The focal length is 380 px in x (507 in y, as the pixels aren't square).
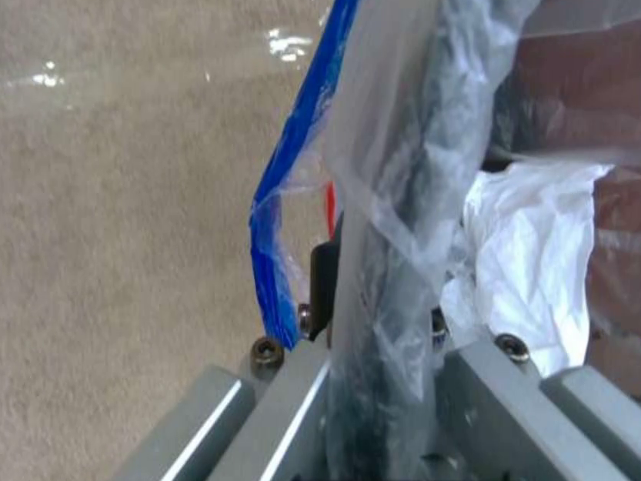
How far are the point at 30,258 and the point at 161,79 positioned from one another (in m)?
0.20

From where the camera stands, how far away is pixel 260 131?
0.46 meters

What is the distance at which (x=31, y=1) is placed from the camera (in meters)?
0.41

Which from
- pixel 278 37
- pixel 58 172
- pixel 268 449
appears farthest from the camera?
pixel 278 37

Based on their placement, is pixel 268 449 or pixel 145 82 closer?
pixel 268 449

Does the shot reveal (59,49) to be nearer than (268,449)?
No

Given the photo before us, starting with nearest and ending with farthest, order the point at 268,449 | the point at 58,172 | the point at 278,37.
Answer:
the point at 268,449 < the point at 58,172 < the point at 278,37

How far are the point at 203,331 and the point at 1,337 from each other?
0.20 metres

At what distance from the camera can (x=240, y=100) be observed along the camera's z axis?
460 millimetres

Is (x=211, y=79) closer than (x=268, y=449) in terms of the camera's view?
No

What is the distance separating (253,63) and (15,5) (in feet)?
0.84

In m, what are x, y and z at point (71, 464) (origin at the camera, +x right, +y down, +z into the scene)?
(-0.270, 0.182, 0.407)

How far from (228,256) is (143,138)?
0.459 ft

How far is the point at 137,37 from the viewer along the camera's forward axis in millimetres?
431

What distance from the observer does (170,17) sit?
1.447ft

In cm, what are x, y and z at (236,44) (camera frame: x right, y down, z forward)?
(-10.3, -18.2, 46.0)

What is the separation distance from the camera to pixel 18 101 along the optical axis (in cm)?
40.0

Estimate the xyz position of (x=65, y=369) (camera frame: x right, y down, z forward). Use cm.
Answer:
(-27.6, 10.4, 40.6)

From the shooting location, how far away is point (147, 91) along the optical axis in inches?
17.06

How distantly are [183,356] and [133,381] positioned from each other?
56 millimetres

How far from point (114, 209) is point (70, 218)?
0.04m

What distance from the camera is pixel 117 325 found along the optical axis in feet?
1.38

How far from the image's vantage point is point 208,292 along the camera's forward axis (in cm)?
44.5
